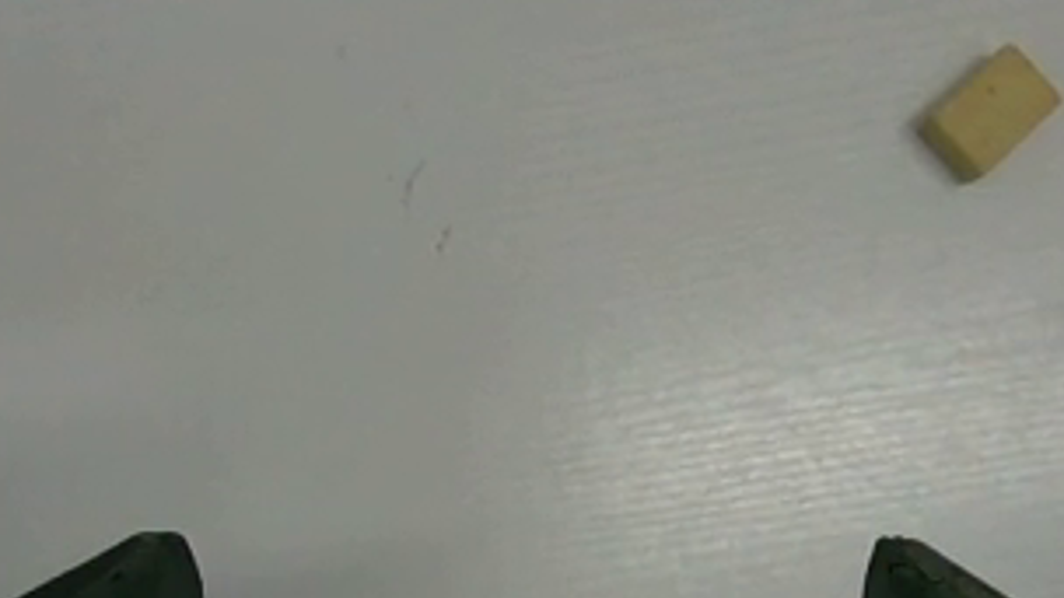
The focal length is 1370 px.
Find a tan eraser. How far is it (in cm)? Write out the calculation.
Location: (1006, 99)
Edge pixels: (942, 155), (1037, 72)
Size in pixels = √((1037 - 942)² + (155 - 72)²) = 126 px
Physical size ≈ 3.5 cm
Distance = focal length · physical size / size in pixels = 1370 · 3.5 / 126 = 38.1 cm
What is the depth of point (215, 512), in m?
0.348
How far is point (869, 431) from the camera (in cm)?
37.0
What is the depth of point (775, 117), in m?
0.372
